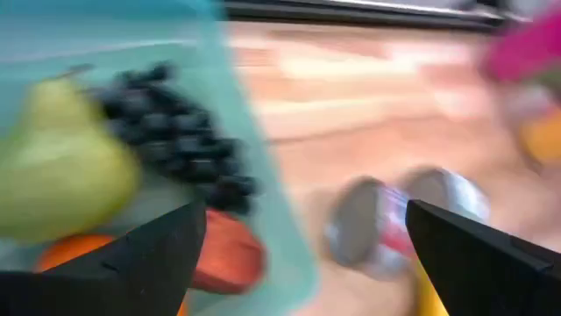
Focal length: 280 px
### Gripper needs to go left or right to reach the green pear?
Left

